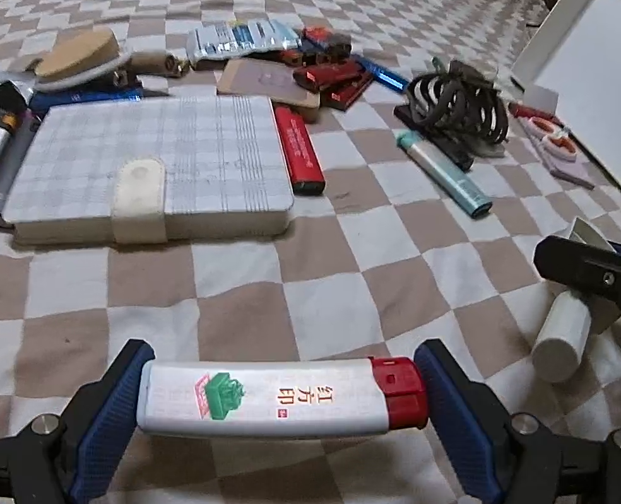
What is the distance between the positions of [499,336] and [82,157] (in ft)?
0.764

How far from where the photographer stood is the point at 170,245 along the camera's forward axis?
0.171 metres

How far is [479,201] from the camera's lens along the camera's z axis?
230 mm

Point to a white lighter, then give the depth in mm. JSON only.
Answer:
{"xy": [282, 400], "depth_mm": 99}

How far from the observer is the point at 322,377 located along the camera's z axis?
104 millimetres

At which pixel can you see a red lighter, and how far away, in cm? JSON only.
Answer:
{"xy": [299, 151], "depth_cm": 21.9}

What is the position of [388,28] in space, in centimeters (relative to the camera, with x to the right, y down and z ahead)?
(10.7, -29.1, 44.1)

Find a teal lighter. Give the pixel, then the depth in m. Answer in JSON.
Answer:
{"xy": [446, 173], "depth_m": 0.242}

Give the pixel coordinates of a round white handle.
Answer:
[563,334]

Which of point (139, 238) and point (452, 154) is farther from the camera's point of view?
point (452, 154)

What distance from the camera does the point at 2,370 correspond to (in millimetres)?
112

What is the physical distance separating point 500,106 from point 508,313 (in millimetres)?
175

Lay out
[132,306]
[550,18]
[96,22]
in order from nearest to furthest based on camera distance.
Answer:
[132,306] → [96,22] → [550,18]

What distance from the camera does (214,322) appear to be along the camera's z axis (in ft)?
0.501

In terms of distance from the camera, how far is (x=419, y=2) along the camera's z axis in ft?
1.905

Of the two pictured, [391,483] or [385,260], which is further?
[385,260]

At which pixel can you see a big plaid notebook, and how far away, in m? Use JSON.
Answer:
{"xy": [153, 166], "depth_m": 0.176}

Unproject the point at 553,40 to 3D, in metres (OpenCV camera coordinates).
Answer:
(0.326, -0.271, 0.381)

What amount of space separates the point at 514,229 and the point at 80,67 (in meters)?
0.311

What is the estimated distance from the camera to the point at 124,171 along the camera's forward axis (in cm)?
17.2

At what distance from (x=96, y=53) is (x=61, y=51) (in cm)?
4.5

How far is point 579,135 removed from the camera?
358mm
